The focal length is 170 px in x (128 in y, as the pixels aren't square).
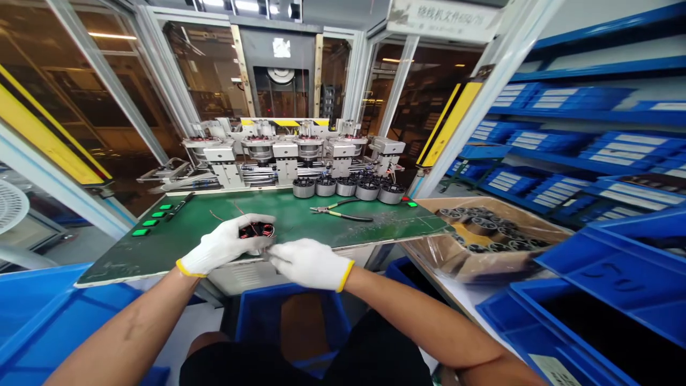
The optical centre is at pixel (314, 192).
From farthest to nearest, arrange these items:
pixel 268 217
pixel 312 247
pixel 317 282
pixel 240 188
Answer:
pixel 240 188
pixel 268 217
pixel 312 247
pixel 317 282

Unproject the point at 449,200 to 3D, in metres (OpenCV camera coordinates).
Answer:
(0.492, 0.038, 0.612)

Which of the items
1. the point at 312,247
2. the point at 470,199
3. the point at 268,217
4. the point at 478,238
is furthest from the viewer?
the point at 470,199

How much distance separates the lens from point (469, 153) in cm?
185.7

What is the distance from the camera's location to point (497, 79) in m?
0.346

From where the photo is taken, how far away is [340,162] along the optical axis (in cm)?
47.9

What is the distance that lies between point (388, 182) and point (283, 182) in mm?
311

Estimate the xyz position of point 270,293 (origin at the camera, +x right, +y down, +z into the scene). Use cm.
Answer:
(-22.6, 67.5, 84.9)

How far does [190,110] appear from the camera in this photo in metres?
0.844

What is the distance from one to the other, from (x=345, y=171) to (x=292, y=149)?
0.177 m

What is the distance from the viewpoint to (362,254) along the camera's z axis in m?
0.824

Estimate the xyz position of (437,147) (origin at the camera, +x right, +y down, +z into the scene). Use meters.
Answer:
(0.331, -0.159, 0.451)

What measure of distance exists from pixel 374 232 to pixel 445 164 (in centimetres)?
35.9

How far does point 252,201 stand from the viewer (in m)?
0.535

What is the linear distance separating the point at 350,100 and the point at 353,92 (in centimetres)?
5.3

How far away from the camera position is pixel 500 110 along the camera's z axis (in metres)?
1.928

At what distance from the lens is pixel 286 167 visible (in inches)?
18.01

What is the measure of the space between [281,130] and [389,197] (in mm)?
536

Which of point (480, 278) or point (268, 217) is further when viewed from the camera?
point (480, 278)

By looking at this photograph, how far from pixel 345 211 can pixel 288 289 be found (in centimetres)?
71.7

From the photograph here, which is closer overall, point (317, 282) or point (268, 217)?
point (317, 282)

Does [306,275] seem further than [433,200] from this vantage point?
No

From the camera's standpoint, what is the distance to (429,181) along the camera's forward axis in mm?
534
